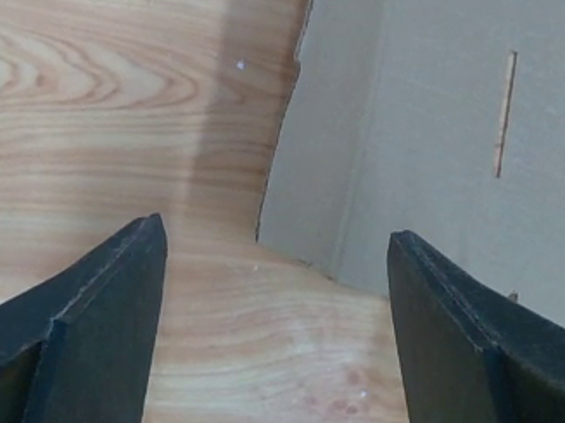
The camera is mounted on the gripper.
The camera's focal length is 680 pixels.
What's the front-to-back distance from the surface at <33, 42> to the surface at <420, 56>, relative to the camera?
Options: 7 cm | 5 cm
5 cm
What's the depth of the surface at <61, 344> in this frame?
Options: 8 cm | 4 cm | 2 cm
8 cm
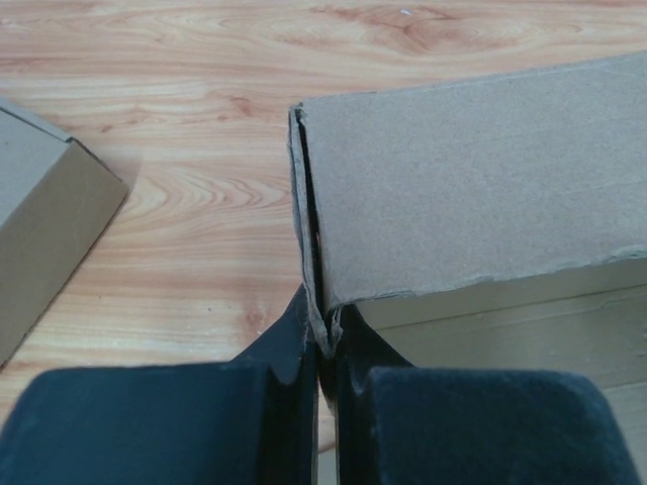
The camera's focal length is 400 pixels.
What's the depth of the surface at <262, 185> in this frame?
Options: 30 cm | 141 cm | 65 cm
30 cm
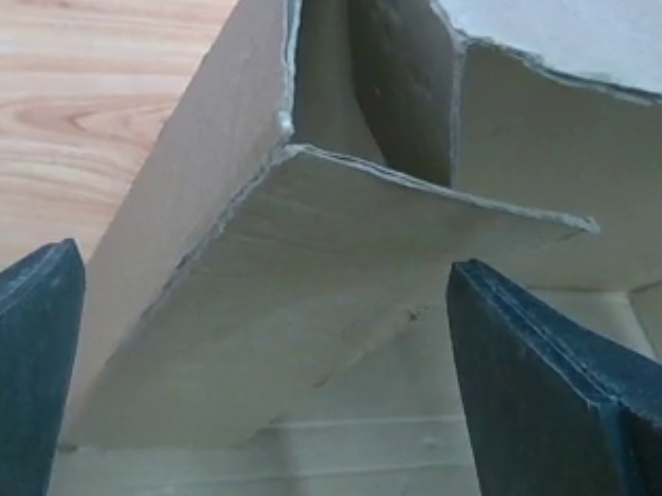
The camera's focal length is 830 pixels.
What's the depth of the surface at <24, 128> in this frame?
Options: 31 cm | 49 cm
31 cm
